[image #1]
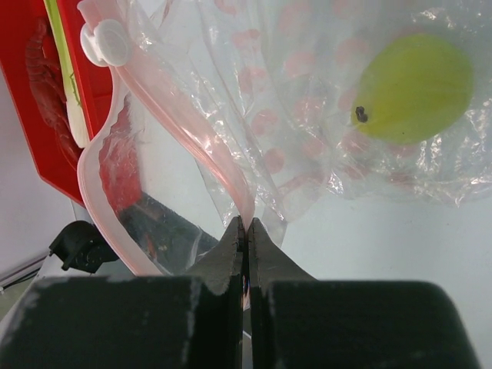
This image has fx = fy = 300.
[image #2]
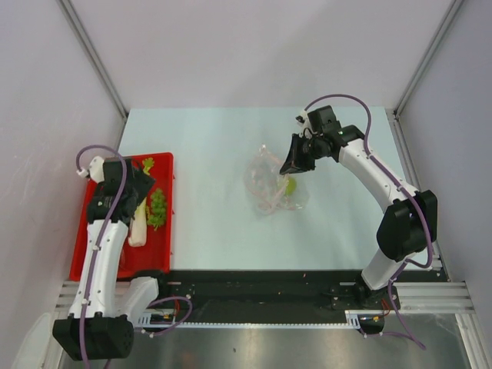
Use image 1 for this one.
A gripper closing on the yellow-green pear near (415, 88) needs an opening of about 8.8 cm.
